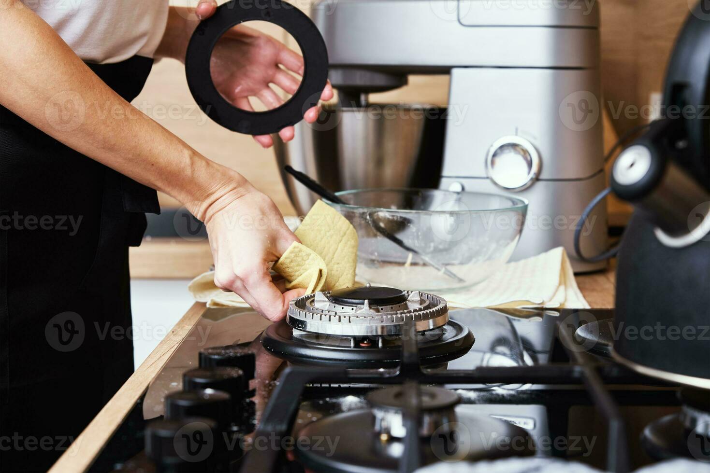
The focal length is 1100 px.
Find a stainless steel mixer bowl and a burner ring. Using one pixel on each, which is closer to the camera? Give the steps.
Stainless steel mixer bowl: at (365, 149), depth ≈ 136.9 cm
Burner ring: at (363, 354), depth ≈ 83.1 cm
Depths: 83.1 < 136.9
Closer: burner ring
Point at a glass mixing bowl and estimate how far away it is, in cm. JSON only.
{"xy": [431, 235], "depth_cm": 116.3}
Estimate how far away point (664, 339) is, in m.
0.707
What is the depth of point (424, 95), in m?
1.781
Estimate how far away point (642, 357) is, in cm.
72.0
